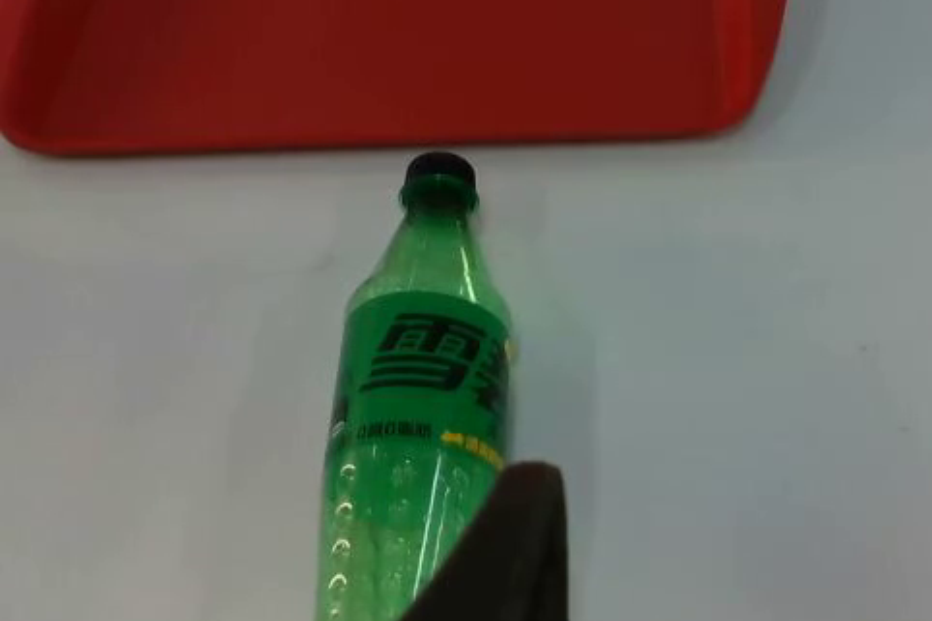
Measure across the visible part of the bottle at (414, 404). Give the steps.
Physical span ≈ 5.6 cm
Edge pixels: (335, 397), (503, 413)
Apparent span = √((503 − 335)² + (413 − 397)²) = 169 px
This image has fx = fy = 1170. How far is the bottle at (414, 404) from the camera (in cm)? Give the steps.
Distance = focal length × physical span / apparent span = 1170 × 5.6 / 169 = 38.8 cm
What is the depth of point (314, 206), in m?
0.519
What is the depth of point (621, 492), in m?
0.421
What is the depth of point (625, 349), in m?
0.461
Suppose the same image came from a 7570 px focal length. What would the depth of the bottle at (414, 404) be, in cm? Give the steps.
Distance = focal length × physical span / apparent span = 7570 × 5.6 / 169 = 250.8 cm
